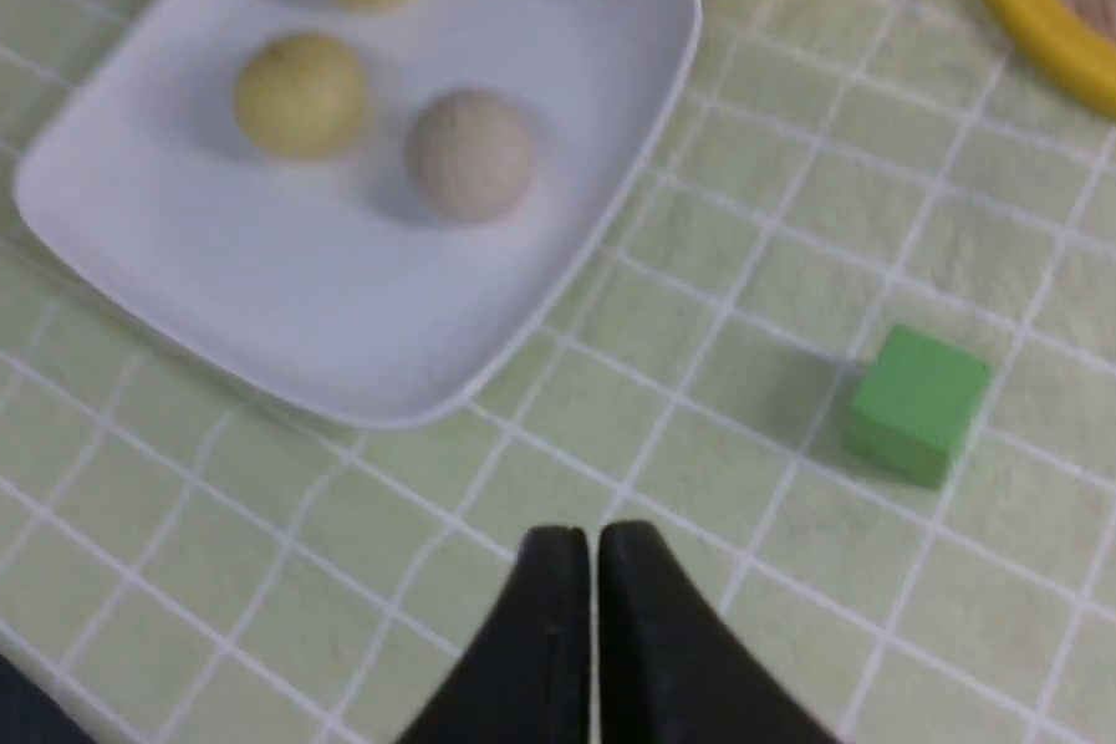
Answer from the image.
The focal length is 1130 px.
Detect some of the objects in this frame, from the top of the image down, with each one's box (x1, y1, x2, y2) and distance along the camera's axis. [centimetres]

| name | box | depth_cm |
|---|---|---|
| yellow round object | [233, 32, 367, 160] | 45.4 |
| beige round object | [407, 90, 534, 223] | 42.7 |
| green block | [845, 325, 992, 488] | 35.8 |

